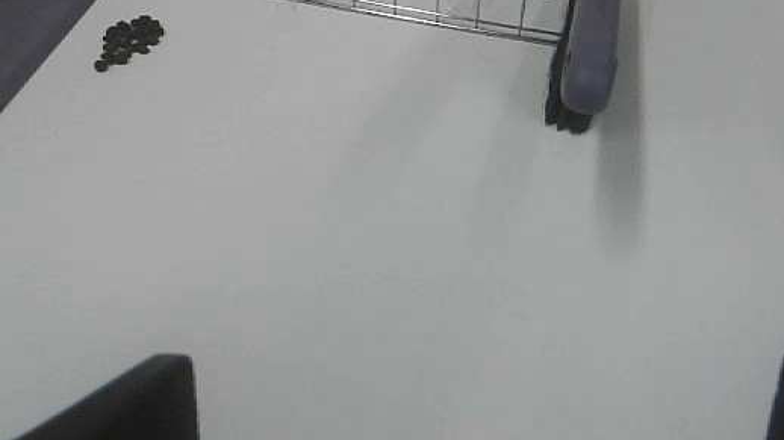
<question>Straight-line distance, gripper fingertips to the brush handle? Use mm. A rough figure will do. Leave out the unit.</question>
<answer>320</answer>
